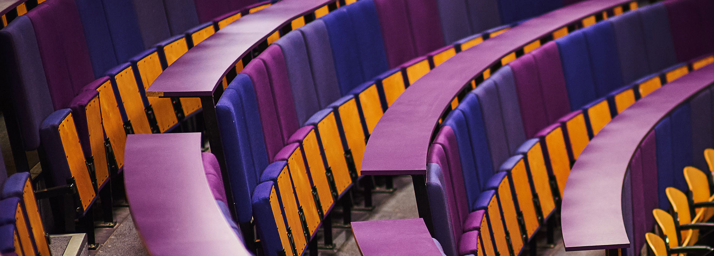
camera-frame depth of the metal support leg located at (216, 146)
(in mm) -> 4752 mm
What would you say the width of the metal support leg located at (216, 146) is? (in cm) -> 5.4 cm
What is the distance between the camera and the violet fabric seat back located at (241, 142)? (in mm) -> 4815 mm
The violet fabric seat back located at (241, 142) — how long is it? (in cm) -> 69.5 cm
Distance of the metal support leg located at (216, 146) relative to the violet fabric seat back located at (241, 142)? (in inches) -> 5.0 in
